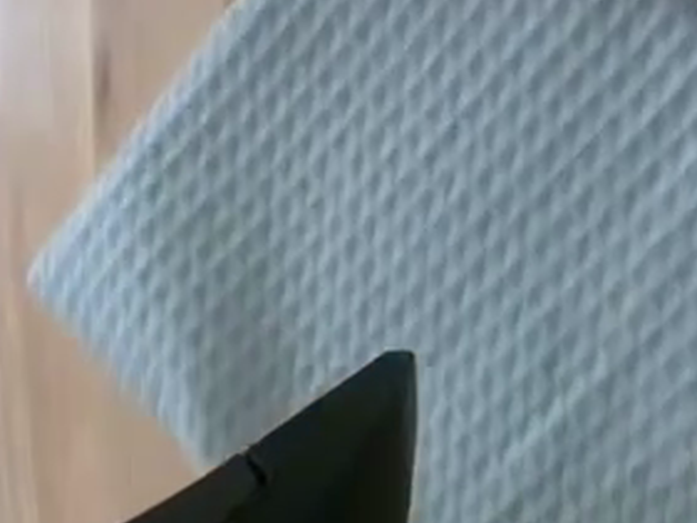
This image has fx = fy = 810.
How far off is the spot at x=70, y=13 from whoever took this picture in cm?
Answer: around 25 centimeters
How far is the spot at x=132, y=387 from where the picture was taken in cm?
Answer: around 24 centimeters
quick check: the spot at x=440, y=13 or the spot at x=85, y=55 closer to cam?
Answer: the spot at x=440, y=13
